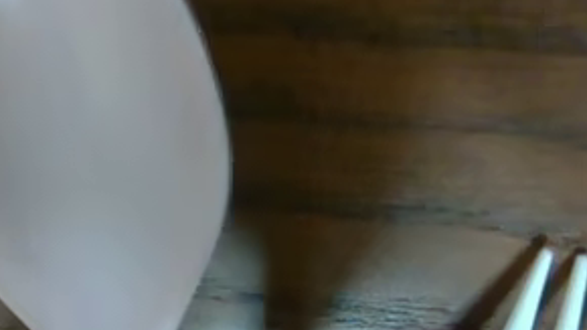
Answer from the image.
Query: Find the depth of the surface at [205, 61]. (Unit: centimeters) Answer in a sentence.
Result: The distance between the lens and the surface at [205, 61] is 7.1 centimeters.
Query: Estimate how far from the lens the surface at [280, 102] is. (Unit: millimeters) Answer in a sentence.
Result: In camera coordinates, the surface at [280, 102] has a depth of 75 millimeters.
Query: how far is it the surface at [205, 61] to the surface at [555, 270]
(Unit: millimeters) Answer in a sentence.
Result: The actual distance between the surface at [205, 61] and the surface at [555, 270] is close to 51 millimeters.
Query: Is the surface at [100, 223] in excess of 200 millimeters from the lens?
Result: No.
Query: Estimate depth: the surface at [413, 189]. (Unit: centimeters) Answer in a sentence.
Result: The depth of the surface at [413, 189] is 8.1 centimeters.
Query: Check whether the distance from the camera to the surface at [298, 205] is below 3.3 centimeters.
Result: No.
